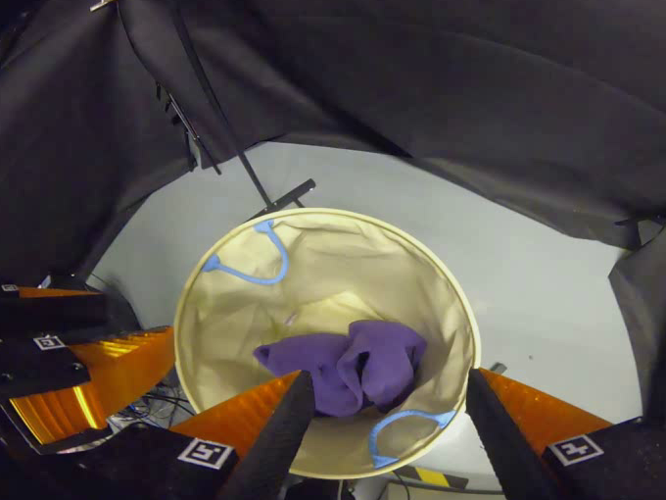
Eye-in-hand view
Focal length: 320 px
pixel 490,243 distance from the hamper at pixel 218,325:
0.706 meters
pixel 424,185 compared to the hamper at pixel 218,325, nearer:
the hamper at pixel 218,325
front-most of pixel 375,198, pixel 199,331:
pixel 199,331
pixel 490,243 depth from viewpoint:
0.778 meters
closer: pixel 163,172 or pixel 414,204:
pixel 414,204
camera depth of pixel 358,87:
0.727 meters
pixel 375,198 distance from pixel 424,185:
0.155 meters
